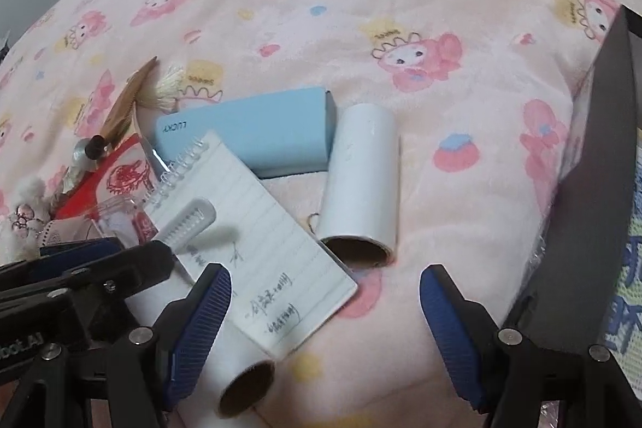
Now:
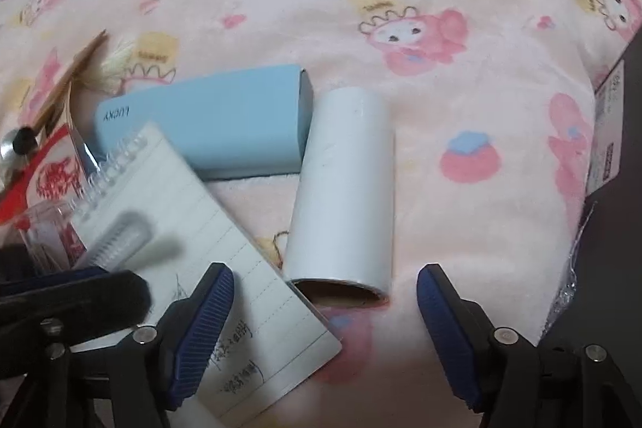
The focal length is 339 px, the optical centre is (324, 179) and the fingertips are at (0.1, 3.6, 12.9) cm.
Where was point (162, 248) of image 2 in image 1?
[222, 226]
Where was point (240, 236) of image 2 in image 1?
[285, 210]
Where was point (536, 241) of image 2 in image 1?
[507, 212]
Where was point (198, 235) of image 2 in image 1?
[253, 211]
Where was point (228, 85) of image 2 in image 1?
[269, 104]
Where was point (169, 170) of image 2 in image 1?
[227, 166]
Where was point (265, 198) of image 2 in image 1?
[300, 189]
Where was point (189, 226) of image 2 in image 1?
[243, 206]
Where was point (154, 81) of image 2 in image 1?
[204, 100]
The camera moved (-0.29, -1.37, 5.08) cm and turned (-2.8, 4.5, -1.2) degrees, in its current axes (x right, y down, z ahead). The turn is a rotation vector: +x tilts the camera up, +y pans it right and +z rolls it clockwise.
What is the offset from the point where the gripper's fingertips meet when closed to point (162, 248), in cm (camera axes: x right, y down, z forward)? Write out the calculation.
Same point in image 1: (222, 226)
Lens distortion: too large to triangulate
Depth: about 12.3 cm
Right of the camera: about -6.5 cm
Down from the camera: about 2.8 cm
Offset = (right, down, depth) - fingertips = (-6.5, 2.8, 12.3) - (0.1, 3.6, 12.9) = (-6.6, -0.8, -0.6) cm
Between the fingers? no
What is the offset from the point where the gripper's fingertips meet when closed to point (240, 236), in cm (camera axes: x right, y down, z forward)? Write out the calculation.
Same point in image 1: (285, 210)
Lens distortion: small
Without the rotation = (285, 210) rotated by (2.8, -4.5, 1.2) degrees = (257, 193)
Disparity in y = 193 - 236 = -43 px
Pixels from centre = 193 - 179 = 14 px
Depth = (focal length * move down - pixels from centre * move ahead) / disparity = (339 * (-1.37) - 14 * 5.08) / (-43) = (-464.43 - 71.12) / (-43) = -535.55 / (-43) = 12.5 cm
Right of the camera: about -3.2 cm
Down from the camera: about 2.2 cm
Offset = (right, down, depth) - fingertips = (-3.2, 2.2, 12.5) - (0.1, 3.6, 12.9) = (-3.3, -1.4, -0.4) cm
Between the fingers? maybe
